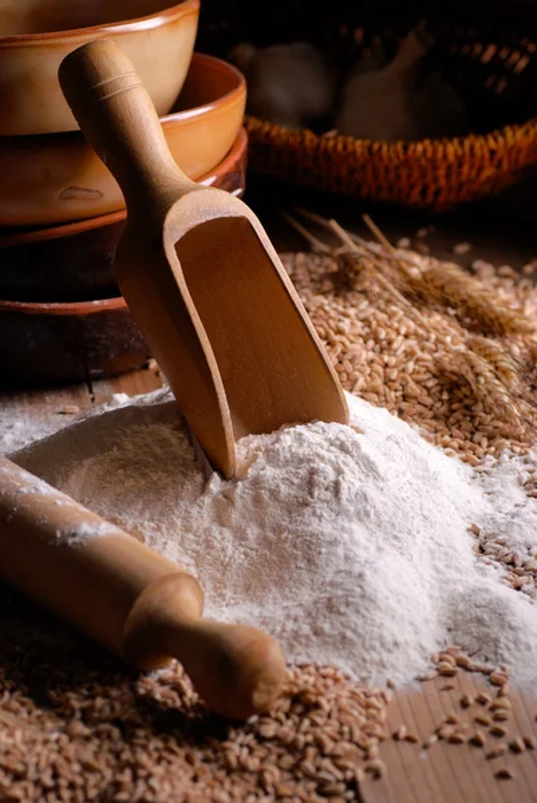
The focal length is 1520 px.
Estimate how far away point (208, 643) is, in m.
0.603
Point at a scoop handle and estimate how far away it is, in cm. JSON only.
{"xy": [122, 126], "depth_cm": 71.8}
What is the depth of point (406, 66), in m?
1.038
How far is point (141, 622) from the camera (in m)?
0.616
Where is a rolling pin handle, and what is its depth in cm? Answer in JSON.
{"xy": [204, 648], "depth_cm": 60.3}
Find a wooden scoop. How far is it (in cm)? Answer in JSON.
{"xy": [200, 273], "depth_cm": 74.9}
